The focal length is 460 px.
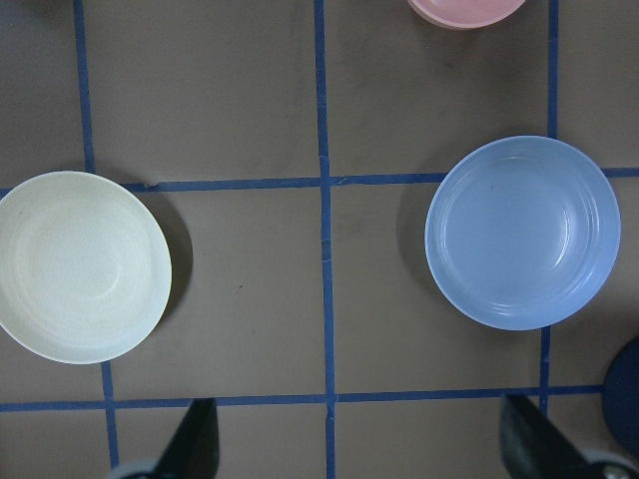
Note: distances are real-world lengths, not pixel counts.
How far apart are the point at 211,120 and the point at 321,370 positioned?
296 millimetres

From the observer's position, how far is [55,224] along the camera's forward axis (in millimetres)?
490

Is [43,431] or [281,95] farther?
[43,431]

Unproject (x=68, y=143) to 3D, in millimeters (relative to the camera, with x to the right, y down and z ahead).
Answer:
(-266, -102, 488)

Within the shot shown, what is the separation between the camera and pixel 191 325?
0.510 meters

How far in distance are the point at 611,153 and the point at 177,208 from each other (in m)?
0.464

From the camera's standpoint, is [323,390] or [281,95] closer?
[281,95]

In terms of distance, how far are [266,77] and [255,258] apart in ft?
0.625

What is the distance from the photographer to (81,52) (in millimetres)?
477

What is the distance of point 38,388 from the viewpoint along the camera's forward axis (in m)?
0.518

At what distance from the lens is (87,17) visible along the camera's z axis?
0.473 metres

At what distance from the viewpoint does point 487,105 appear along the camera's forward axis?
0.483 meters

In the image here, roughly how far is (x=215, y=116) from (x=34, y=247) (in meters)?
0.239

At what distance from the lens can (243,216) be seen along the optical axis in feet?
1.629

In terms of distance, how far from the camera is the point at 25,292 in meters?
0.498

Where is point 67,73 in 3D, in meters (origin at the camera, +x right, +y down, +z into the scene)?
(-0.263, -0.172, 0.479)

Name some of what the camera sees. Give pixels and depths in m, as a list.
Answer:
- periwinkle blue plate (521, 233): 0.494 m
- white plate (81, 265): 0.497 m
